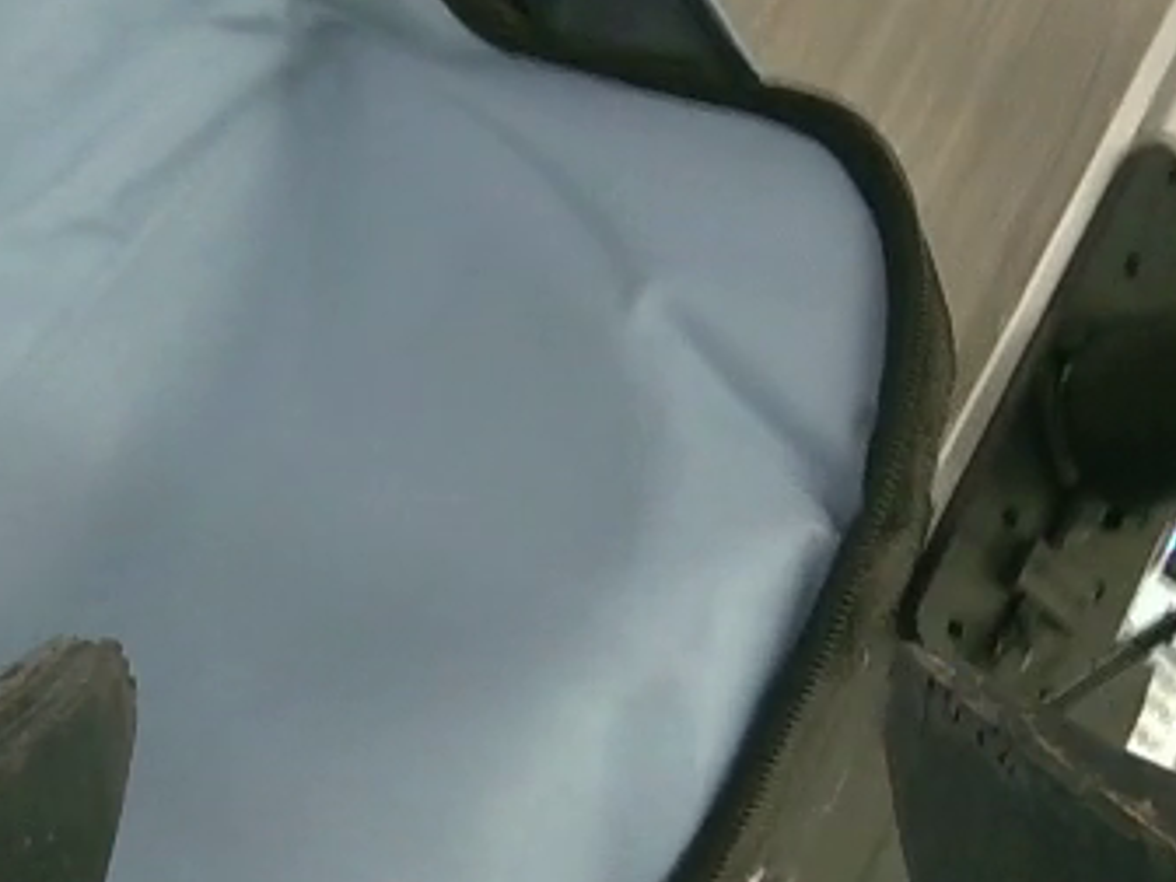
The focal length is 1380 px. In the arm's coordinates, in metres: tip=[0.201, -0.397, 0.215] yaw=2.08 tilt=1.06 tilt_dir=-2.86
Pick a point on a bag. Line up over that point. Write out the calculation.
Bag: at (50, 162)
Going straight down, the gripper lands at: (282, 681)
Gap right in the picture ≈ -0.044 m
Gap up in the picture ≈ 0.101 m
Picture right, in the arm's axes = (cos(yaw), sin(yaw)) = (cos(2.08), sin(2.08)) = (-0.487, 0.873)
Picture up, in the arm's axes = (-sin(yaw), cos(yaw)) = (-0.873, -0.487)
Move = gap right × picture right + gap up × picture up = -0.044 × (-0.487, 0.873) + 0.101 × (-0.873, -0.487) = (-0.067, -0.088) m
New position = tip + move = (0.201, -0.397) + (-0.067, -0.088) = (0.134, -0.485) m
Distance to move = √((-0.067)² + (-0.088)²) = 0.111 m
Lined up already (within 0.02 m)? 0.111 ≥ 0.02, so no
